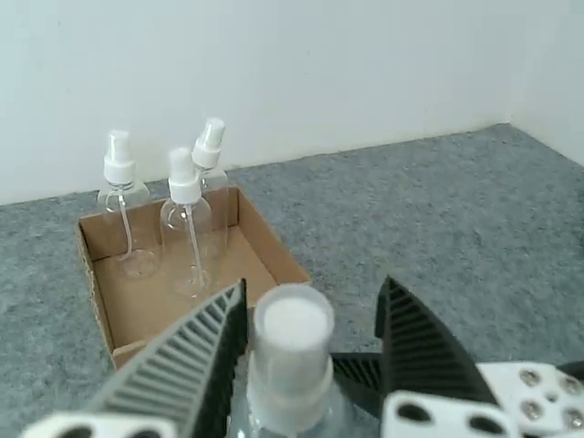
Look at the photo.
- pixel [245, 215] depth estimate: 46 cm
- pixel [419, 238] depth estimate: 50 cm
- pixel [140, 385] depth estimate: 8 cm
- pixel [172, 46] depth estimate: 46 cm
